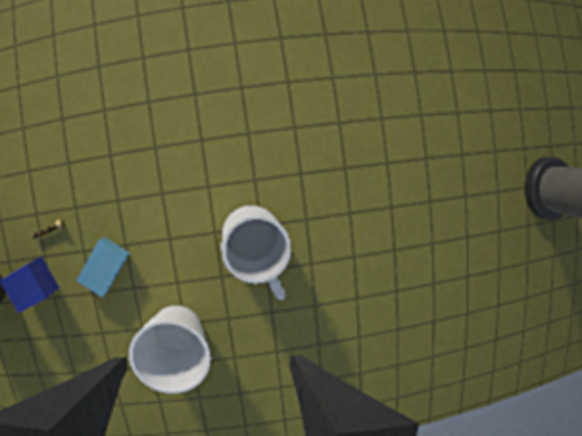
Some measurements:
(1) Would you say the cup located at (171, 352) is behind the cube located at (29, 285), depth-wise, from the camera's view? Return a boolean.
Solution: True
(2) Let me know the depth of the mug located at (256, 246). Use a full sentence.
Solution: In camera coordinates, the mug located at (256, 246) has a depth of 50.9 cm.
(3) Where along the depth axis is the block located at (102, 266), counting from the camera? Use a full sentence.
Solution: The block located at (102, 266) has a depth from the camera of 46.3 cm.
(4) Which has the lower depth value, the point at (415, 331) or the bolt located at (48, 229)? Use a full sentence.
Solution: Between the bolt located at (48, 229) and the point at (415, 331), the nearer to the camera turns out to be the bolt located at (48, 229).
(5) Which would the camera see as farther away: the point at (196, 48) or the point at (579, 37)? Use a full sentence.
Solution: Of the point at (196, 48) and the point at (579, 37), the more distant from the viewpoint is the point at (579, 37).
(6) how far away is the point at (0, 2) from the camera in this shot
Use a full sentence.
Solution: From the viewpoint of this photo, the point at (0, 2) is 41.9 cm away.
